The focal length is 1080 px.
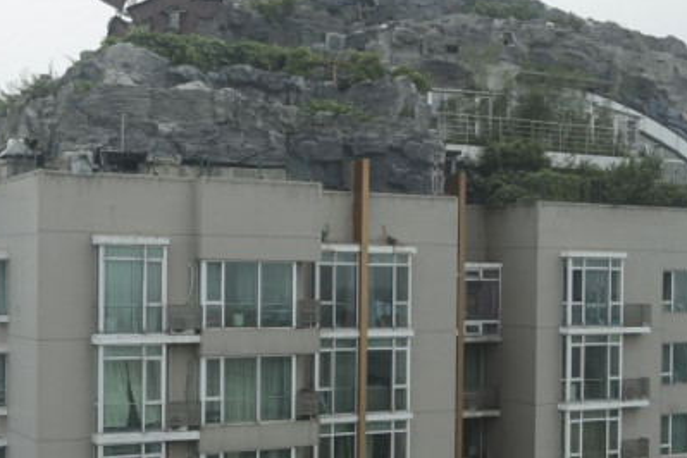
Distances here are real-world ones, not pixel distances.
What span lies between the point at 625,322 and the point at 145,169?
994cm

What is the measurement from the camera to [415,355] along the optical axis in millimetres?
19866

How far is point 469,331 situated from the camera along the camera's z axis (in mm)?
21526

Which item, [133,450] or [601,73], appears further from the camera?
[601,73]

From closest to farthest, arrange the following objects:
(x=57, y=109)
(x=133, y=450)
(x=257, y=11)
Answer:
(x=133, y=450) → (x=57, y=109) → (x=257, y=11)

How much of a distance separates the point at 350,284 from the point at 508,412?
15.3 ft

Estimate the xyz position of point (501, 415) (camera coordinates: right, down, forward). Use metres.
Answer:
(3.19, 3.76, 21.55)

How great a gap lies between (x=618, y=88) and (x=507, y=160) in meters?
8.63

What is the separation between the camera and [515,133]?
25.9 meters

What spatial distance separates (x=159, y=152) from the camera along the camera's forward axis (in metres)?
19.9

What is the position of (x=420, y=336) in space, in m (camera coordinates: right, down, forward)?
(1.43, 1.99, 19.92)

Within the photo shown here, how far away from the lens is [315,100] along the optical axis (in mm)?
22250

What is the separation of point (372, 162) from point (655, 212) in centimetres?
592

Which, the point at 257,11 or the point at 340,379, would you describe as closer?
the point at 340,379

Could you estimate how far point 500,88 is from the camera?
28080 millimetres

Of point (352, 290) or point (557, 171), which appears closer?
point (352, 290)

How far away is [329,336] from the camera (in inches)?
741

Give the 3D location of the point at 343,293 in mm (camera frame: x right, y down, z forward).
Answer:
(4, 1144, 19165)

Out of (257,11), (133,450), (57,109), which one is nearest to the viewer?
(133,450)

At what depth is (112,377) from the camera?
54.8 ft

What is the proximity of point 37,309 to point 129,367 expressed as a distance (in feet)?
5.40

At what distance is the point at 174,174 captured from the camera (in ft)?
61.1

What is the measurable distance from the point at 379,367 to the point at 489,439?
12.5 ft
